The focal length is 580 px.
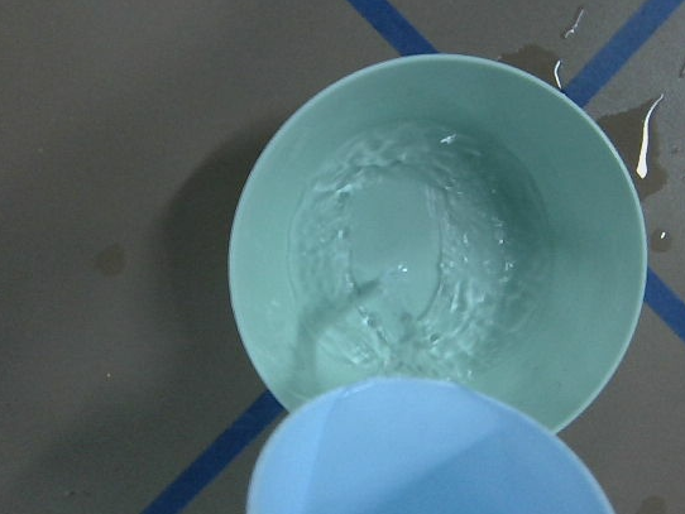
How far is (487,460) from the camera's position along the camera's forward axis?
0.500ft

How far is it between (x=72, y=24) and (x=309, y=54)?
0.082 metres

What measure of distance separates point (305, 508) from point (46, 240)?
13.4 cm

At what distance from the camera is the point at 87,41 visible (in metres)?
0.205

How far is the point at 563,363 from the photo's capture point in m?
0.185

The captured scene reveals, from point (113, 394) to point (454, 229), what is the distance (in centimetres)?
13.8

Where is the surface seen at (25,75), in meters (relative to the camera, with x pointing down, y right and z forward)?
(-0.064, -0.110, 0.206)

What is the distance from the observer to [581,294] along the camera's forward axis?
0.186 metres

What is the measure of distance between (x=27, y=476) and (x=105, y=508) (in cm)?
3.1

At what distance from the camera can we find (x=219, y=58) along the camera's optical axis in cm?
20.6

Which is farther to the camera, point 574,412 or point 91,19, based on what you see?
point 91,19

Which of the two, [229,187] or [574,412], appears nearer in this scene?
[574,412]

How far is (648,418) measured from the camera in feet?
0.713

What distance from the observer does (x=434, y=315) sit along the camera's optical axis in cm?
21.1

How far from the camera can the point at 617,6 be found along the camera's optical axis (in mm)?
205

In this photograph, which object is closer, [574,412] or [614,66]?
[574,412]

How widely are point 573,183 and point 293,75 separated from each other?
0.333ft

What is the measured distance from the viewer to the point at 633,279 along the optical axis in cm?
16.8

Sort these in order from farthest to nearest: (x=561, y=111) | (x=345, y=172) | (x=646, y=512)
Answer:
(x=646, y=512), (x=345, y=172), (x=561, y=111)

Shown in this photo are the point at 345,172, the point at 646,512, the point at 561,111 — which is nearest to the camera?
the point at 561,111

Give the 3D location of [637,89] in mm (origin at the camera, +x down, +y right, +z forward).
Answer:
(-61, 106, 207)

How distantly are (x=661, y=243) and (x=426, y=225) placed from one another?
88 mm

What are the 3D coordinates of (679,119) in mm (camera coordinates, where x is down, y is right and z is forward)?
(-50, 122, 208)
